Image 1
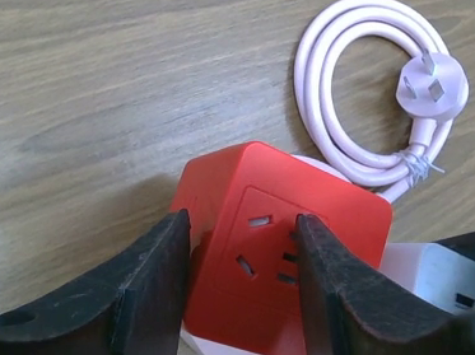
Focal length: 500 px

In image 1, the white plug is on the right.
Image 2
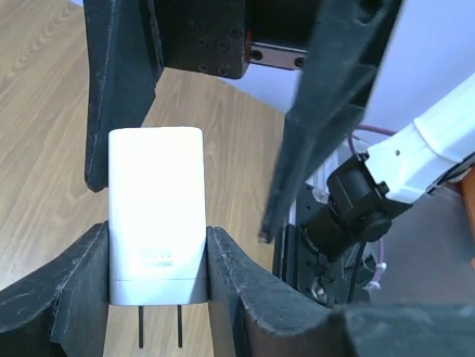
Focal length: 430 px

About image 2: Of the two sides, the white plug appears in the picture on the left.
